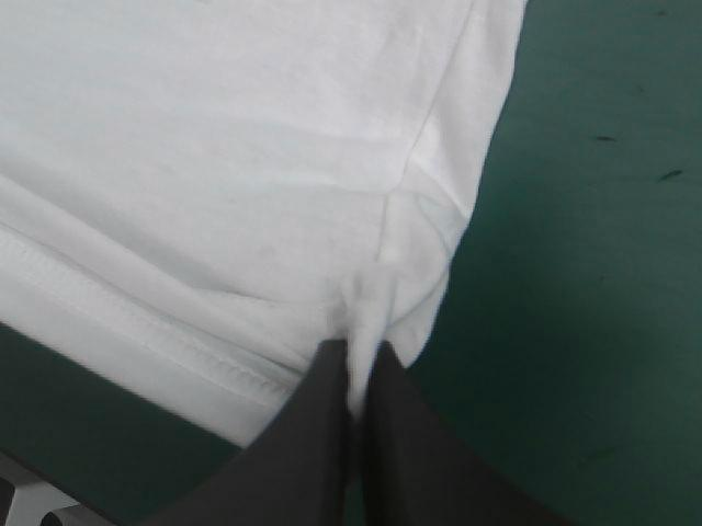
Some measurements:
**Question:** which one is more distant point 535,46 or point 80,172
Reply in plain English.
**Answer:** Point 80,172, it's more distant.

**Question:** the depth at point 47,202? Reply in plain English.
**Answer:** It's 174mm away.

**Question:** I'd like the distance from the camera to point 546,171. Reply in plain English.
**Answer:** It's roughly 148mm from the lens.

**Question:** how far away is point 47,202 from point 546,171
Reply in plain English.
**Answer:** Roughly 152mm.

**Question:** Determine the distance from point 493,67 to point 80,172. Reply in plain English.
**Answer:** About 128mm.

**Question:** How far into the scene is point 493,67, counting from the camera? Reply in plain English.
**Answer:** Roughly 148mm.

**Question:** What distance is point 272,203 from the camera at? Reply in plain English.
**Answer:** About 159mm.

